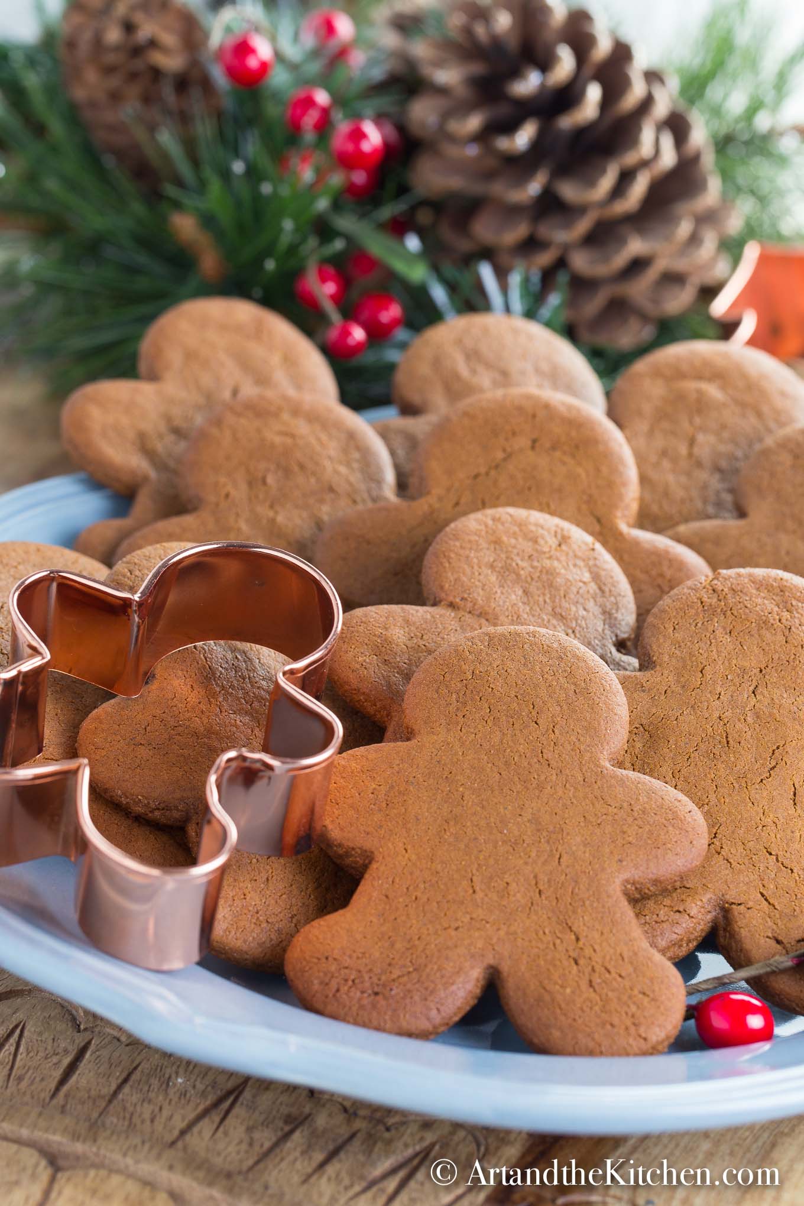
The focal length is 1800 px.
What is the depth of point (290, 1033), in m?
0.308
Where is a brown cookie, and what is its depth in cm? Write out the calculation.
Pixel: (502, 856)
Edge pixels: (451, 1023), (531, 628)
Apparent size = sqrt((531 - 451)^2 + (1023 - 628)^2) = 403 px
Physical size ≈ 7.5 cm
Distance = focal length * physical size / apparent size = 1800 * 7.5 / 403 = 33.5 cm
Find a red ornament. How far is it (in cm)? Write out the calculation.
Pixel: (733, 1019)
Edge pixels: (696, 1018), (773, 1021)
Apparent size = sqrt((773 - 696)^2 + (1021 - 1018)^2) = 77 px
Physical size ≈ 1.4 cm
Distance = focal length * physical size / apparent size = 1800 * 1.4 / 77 = 32.7 cm
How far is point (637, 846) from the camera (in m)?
0.337
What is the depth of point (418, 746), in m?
0.353
